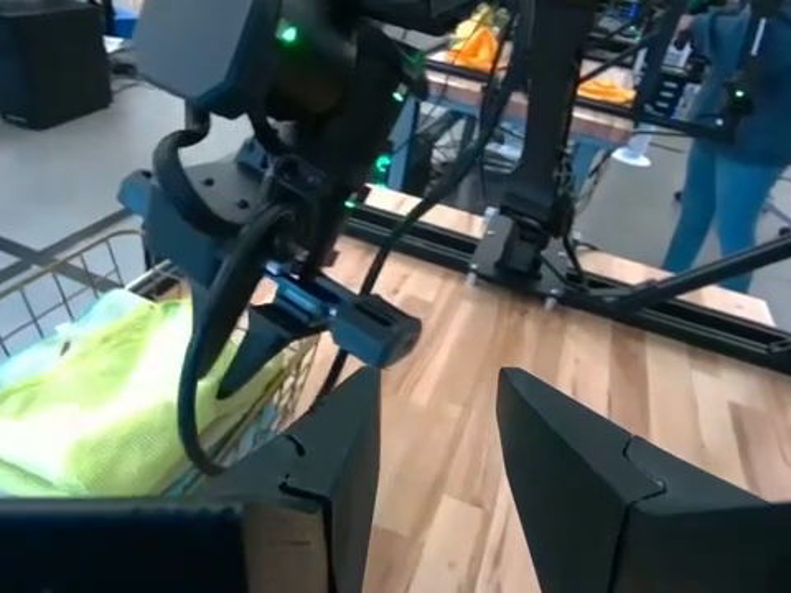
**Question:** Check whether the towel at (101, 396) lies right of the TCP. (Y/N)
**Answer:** N

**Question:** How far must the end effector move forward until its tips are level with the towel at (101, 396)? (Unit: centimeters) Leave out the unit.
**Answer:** 17.5

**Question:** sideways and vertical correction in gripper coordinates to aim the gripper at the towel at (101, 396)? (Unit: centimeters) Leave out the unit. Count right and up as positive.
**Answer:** -18.5, -10.3

